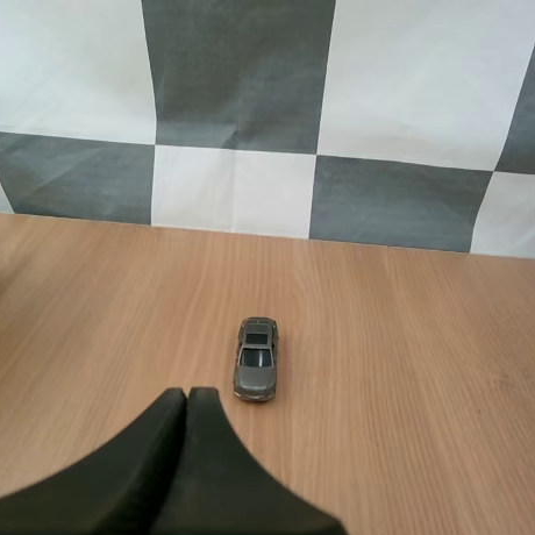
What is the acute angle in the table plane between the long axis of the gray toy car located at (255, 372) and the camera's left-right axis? Roughly 88°.
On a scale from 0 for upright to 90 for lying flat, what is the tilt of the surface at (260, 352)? Roughly 72°.
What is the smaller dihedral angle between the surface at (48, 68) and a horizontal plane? Roughly 83°.
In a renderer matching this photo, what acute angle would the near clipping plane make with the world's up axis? Roughly 33°.
